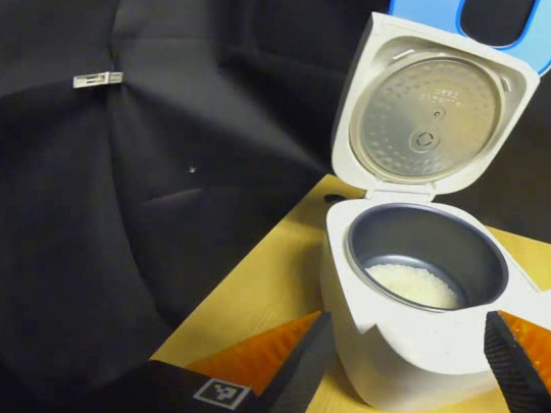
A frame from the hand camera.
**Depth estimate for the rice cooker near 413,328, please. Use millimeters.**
208 mm.

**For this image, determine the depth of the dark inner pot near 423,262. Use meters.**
0.453 m.

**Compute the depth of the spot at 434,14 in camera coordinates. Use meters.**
0.362 m.

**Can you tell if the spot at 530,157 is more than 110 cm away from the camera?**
No.

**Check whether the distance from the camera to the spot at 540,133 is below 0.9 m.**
Yes.

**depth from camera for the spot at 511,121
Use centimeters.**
33.0 cm.

